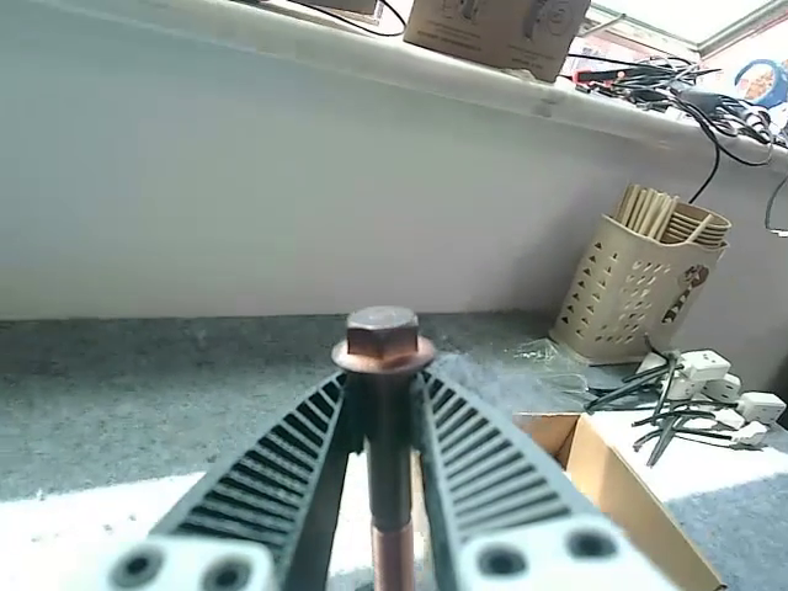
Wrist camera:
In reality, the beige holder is 6 in wide.
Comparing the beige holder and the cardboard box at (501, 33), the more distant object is the beige holder.
